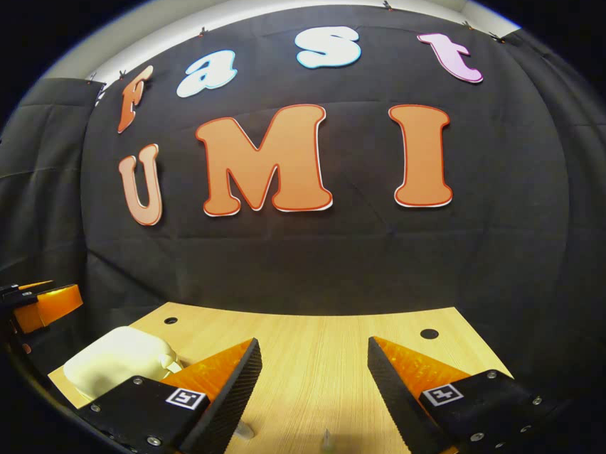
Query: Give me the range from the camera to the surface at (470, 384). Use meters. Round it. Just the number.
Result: 0.05
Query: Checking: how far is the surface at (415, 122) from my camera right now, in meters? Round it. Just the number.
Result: 0.47
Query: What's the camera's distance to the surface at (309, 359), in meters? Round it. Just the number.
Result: 0.46
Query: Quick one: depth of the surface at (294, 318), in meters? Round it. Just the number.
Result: 0.67
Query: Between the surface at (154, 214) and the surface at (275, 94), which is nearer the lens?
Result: surface at (275, 94)
